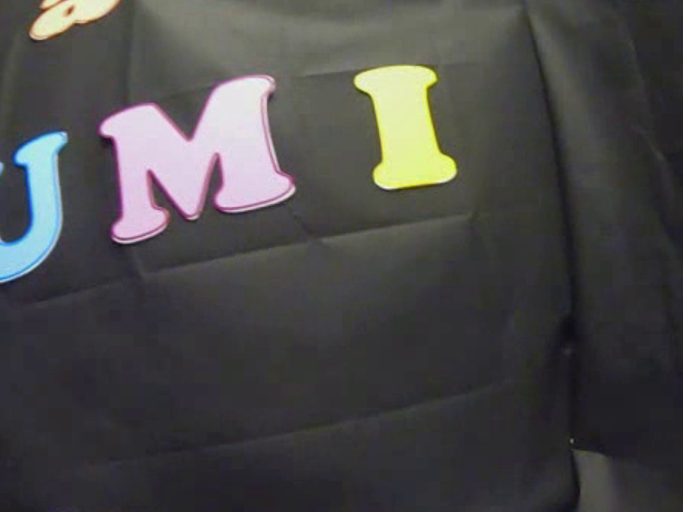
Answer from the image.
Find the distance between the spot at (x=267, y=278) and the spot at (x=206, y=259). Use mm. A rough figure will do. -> approx. 115 mm
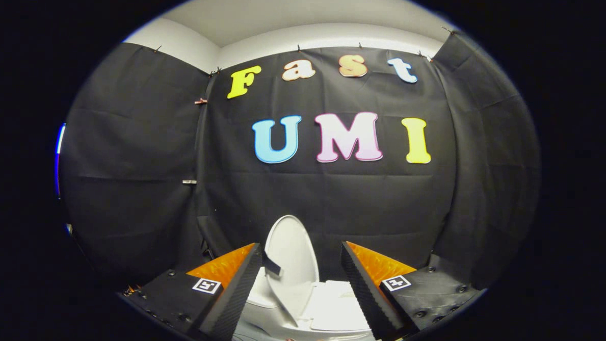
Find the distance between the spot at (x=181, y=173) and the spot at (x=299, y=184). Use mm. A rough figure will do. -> approx. 832 mm
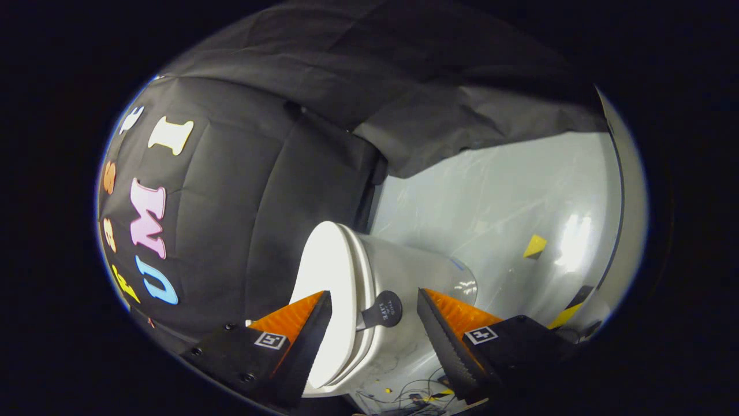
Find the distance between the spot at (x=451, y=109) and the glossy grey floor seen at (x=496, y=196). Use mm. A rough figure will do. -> approx. 347 mm
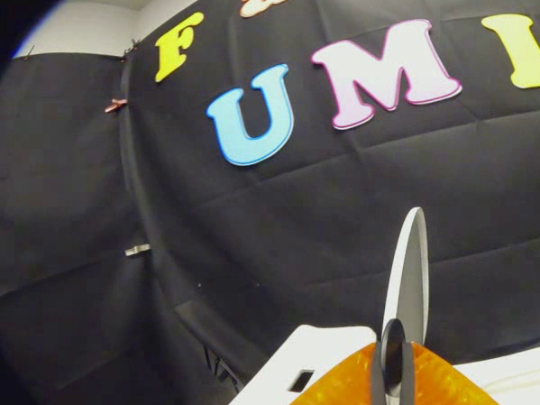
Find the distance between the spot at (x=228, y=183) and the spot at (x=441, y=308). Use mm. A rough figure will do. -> approx. 738 mm
